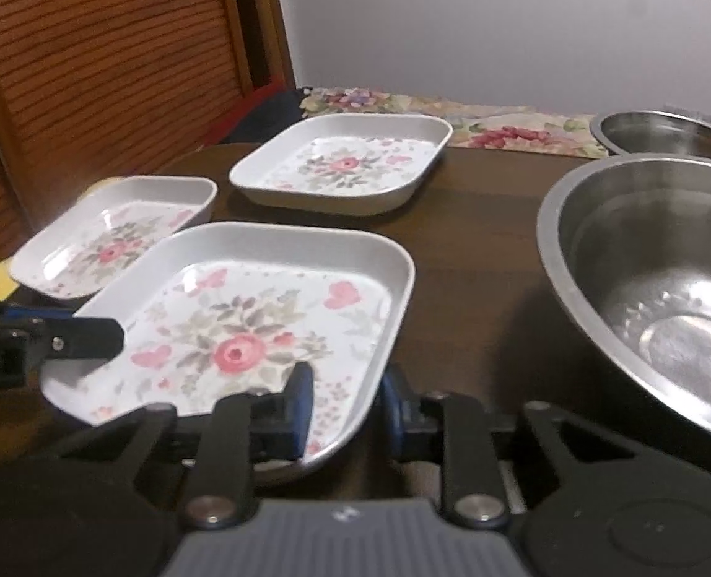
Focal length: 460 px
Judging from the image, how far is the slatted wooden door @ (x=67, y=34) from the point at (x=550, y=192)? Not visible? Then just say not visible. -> 34.9 inches
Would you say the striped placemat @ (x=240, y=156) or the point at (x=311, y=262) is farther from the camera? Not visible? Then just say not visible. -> not visible
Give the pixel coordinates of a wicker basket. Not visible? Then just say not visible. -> not visible
